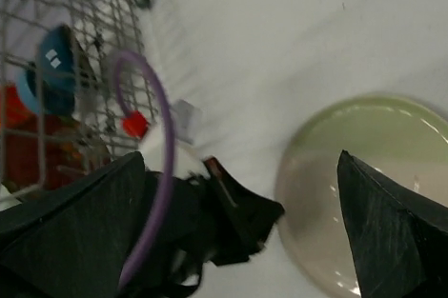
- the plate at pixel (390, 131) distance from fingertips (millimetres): 271
